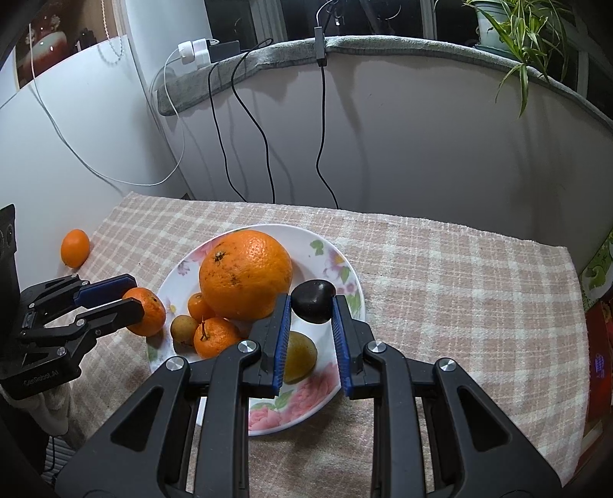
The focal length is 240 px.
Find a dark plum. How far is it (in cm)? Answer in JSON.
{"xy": [314, 300], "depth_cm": 11.4}
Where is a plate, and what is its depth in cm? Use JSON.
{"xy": [306, 237], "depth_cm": 20.1}
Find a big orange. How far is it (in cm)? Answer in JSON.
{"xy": [245, 273], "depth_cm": 14.8}
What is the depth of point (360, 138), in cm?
36.5
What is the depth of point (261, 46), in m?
0.303
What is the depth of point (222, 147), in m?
0.471
